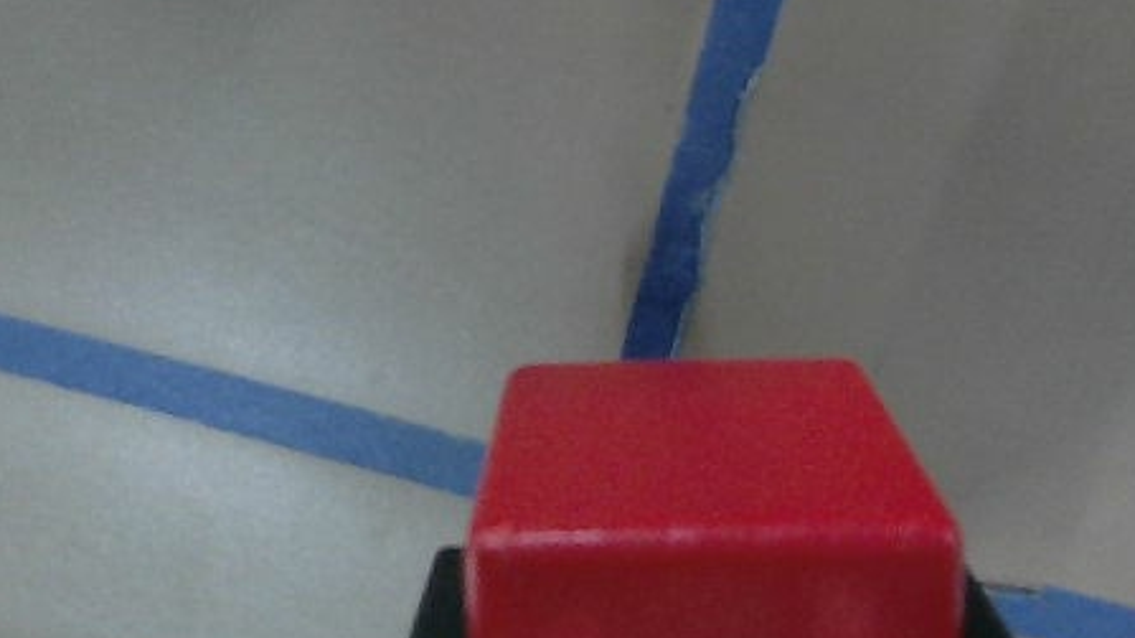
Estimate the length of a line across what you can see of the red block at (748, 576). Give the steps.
Physical size ~ 4.9 cm
Edge pixels: (468, 576), (963, 576)
Size in pixels = 963 - 468 = 495 px
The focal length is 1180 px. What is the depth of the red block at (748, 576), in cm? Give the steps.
Depth = focal length * physical size / size in pixels = 1180 * 4.9 / 495 = 11.7 cm
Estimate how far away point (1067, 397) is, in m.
0.183
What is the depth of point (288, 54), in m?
0.183
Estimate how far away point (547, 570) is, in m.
0.116
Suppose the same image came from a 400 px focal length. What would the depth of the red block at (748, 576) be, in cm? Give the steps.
Depth = focal length * physical size / size in pixels = 400 * 4.9 / 495 = 4.0 cm
